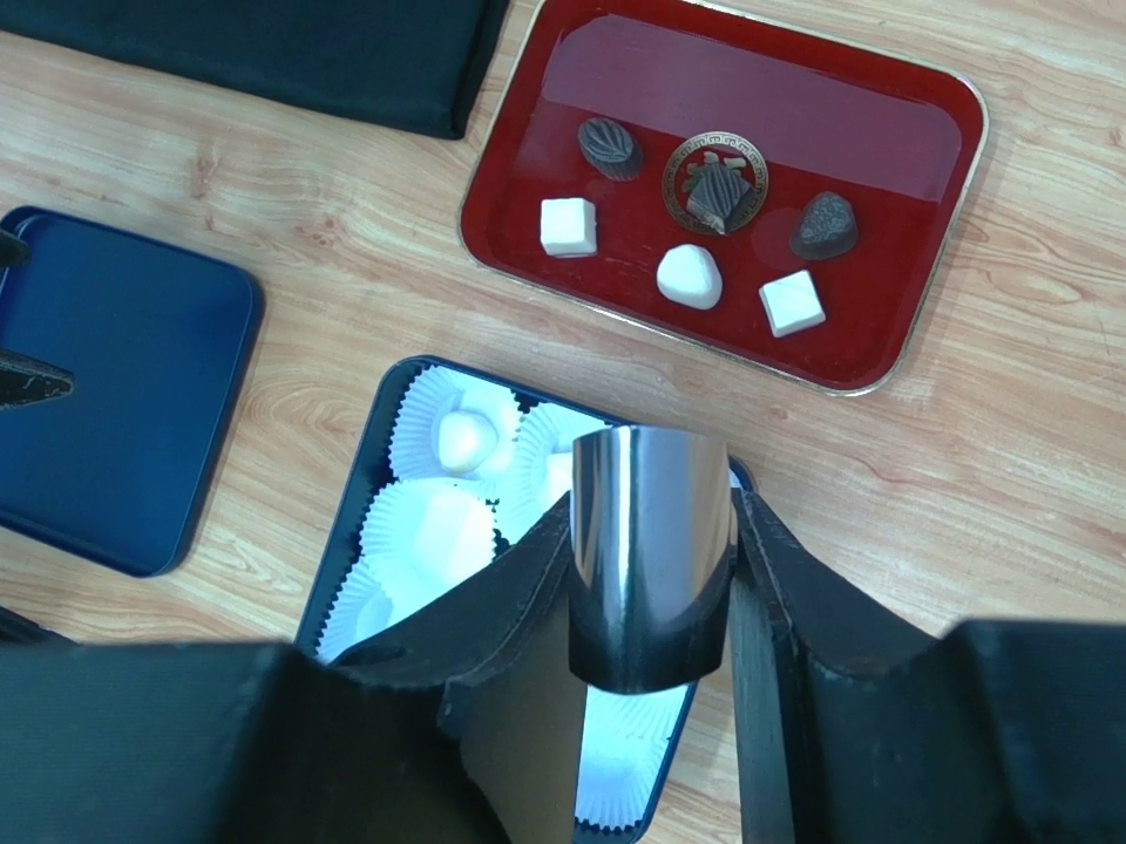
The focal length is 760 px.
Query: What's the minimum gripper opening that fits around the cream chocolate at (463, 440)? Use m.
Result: 0.034
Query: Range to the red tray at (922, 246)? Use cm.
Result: 37.1
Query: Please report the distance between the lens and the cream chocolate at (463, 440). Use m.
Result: 0.389
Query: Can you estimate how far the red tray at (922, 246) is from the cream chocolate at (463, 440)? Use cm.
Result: 25.0
